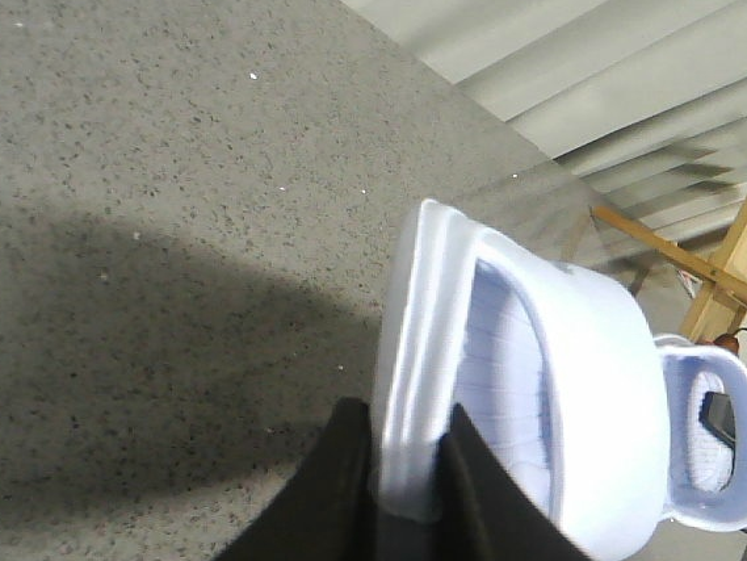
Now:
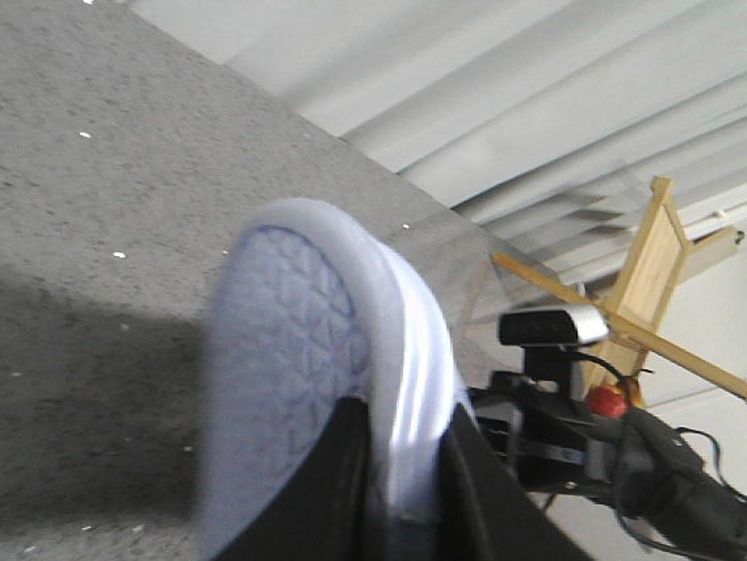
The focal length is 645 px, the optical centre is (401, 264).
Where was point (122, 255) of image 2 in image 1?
[285, 189]
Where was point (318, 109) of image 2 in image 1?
[440, 55]
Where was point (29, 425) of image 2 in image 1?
[225, 333]
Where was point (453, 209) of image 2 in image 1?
[556, 160]
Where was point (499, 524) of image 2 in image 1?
on the gripper
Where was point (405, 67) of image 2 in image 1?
[530, 12]
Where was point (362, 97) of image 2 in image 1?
[484, 43]
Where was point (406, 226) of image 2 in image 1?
[514, 175]
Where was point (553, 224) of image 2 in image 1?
[656, 178]
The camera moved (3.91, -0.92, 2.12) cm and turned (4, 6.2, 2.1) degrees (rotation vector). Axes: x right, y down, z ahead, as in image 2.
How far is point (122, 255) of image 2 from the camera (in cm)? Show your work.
Same point in image 1: (285, 189)
Lens distortion: small
Corrected for the turn = (285, 189) rotated by (-4, -6.2, -2.1) degrees = (210, 239)
Shift in x = 210 - 122 = 88 px
Pixels from centre = 210 - 401 = -191 px
Depth = (focal length * move right - pixels from centre * move ahead) / shift = (645 * 3.91 - (-191) * 2.12) / 88 = (2521.95 - (-404.92)) / 88 = 2926.87 / 88 = 33.3 cm
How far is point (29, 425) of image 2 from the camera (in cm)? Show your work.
Same point in image 1: (225, 333)
Lens distortion: small
Corrected for the turn = (225, 333) rotated by (-4, -6.2, -2.1) degrees = (149, 390)
Shift in x = 149 - 29 = 120 px
Pixels from centre = 149 - 401 = -252 px
Depth = (focal length * move right - pixels from centre * move ahead) / shift = (645 * 3.91 - (-252) * 2.12) / 120 = (2521.95 - (-534.24)) / 120 = 3056.19 / 120 = 25.5 cm
